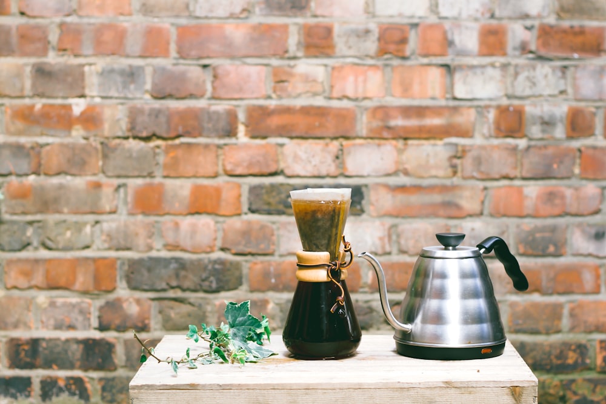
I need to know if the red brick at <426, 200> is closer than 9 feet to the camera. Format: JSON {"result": true}
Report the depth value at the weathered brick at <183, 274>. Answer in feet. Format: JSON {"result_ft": 5.7}
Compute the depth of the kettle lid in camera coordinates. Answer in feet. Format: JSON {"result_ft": 4.8}
